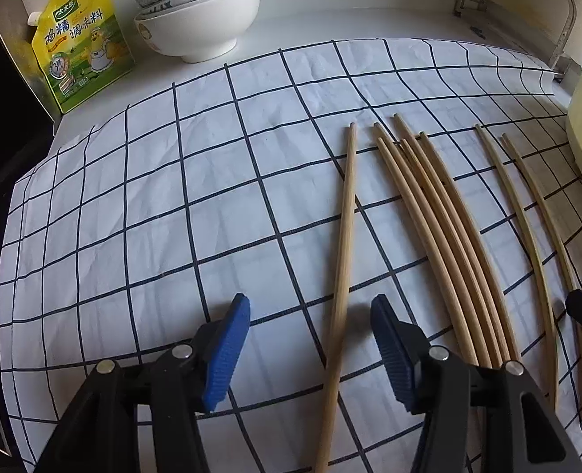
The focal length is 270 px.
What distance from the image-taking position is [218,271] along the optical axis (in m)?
0.138

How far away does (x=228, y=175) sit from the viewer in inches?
6.42

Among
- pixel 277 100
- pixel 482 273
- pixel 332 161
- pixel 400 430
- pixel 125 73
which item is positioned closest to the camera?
pixel 400 430

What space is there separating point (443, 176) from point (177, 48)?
260 mm

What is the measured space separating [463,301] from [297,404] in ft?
0.317

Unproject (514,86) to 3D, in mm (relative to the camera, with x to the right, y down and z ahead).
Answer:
(255, -175, 197)

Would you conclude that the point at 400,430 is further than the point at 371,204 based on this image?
No

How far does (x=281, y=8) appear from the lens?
0.908 ft

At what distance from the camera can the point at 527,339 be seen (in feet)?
0.340

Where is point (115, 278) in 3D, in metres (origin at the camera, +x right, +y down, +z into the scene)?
(-0.109, 0.026, 0.141)

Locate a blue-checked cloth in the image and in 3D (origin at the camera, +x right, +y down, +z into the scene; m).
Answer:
[178, 200], at (-0.071, -0.022, 0.159)

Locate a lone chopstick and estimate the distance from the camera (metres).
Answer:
(342, 271), 0.130 metres

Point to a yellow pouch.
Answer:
[82, 45]

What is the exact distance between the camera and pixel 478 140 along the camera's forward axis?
0.165 meters

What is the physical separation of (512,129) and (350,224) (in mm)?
192

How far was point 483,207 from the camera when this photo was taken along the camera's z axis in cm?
14.1

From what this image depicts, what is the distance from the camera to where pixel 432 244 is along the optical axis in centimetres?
13.0

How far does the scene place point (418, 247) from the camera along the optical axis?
0.134 metres

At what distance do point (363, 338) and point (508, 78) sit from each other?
1.069 ft

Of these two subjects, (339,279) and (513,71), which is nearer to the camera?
(339,279)
